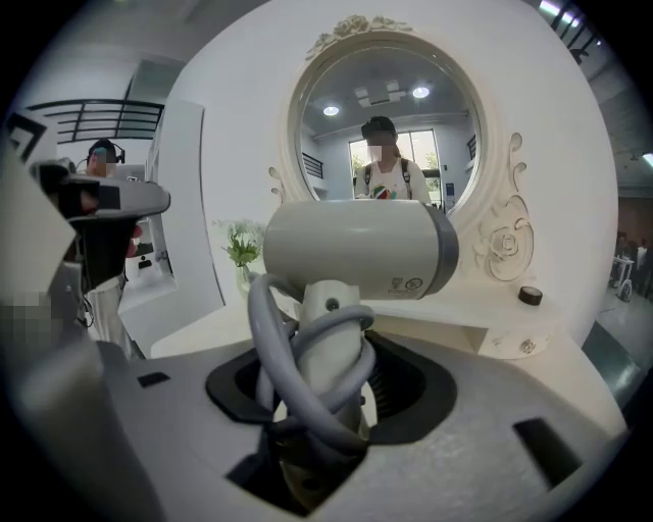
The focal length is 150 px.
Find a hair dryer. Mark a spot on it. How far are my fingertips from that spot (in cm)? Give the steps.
Where the fingertips would meet: at (318, 330), depth ≈ 10.7 cm
Hair dryer: at (357, 250), depth ≈ 9.2 cm
Ahead = object depth - fingertip depth = 9.2 - 10.7 = -1.5 cm
Right of the fingertips ≈ 2.5 cm
Down from the fingertips ≈ -5.8 cm
Distance = √(ahead² + right² + down²) = √((-1.5)² + 2.5² + (-5.8)²) = 6.5 cm
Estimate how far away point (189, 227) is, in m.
0.70
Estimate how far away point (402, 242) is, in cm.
9.0
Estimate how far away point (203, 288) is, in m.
0.80
